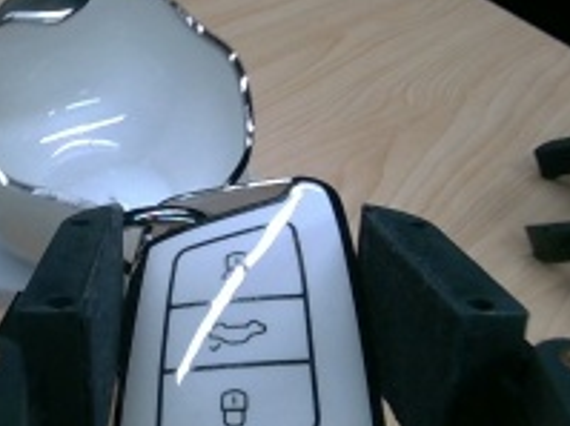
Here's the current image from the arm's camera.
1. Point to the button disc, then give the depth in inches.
I can't see the button disc here.
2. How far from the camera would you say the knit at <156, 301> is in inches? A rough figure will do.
I can't tell, because I don't see any knit.
3. Find which of the point at <496, 333> and the point at <562, 95> lies farther from the camera.
the point at <562, 95>
4. Does this frame include the car key? Reply YES or NO.
YES
